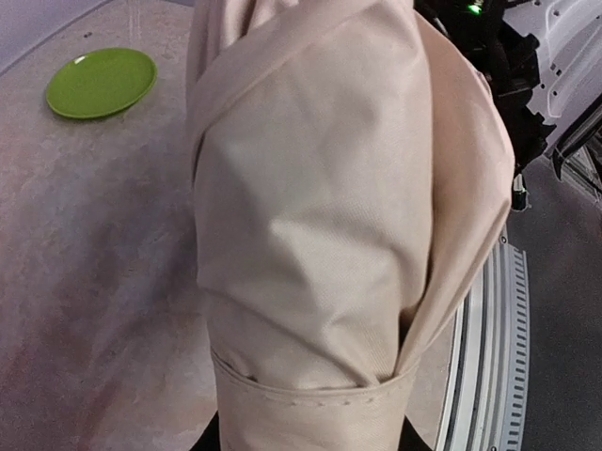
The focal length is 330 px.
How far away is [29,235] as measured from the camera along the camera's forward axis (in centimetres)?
24.2

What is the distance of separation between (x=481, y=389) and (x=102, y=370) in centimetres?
36.2

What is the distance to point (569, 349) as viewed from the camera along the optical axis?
347 mm

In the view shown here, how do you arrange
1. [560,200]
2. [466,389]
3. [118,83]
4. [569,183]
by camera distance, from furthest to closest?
[569,183] → [560,200] → [118,83] → [466,389]

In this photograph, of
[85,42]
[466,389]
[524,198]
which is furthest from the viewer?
[524,198]

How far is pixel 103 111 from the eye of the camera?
328 millimetres

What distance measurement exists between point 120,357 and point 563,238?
2.188 feet

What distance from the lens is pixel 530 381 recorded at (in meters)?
0.307

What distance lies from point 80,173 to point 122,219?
7.9cm

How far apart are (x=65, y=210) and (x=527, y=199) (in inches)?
25.76

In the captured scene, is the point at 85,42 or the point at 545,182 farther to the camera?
the point at 545,182

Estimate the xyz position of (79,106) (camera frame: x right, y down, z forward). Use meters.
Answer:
(-0.269, -0.144, 0.322)

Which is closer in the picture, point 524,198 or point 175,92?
point 175,92

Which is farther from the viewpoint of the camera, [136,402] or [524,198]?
[524,198]

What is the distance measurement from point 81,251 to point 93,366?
0.104 metres

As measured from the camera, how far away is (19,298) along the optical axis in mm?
213

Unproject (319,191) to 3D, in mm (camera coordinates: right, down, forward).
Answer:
(3, -6, 61)

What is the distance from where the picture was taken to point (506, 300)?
35.9 cm

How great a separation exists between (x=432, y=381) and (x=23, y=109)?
57.4 centimetres

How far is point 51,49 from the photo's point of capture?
370mm

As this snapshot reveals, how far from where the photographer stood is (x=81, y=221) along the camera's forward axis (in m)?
0.266

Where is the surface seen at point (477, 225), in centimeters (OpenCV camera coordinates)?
(4.1, 0.0, 7.0)

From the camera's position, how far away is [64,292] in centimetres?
23.1
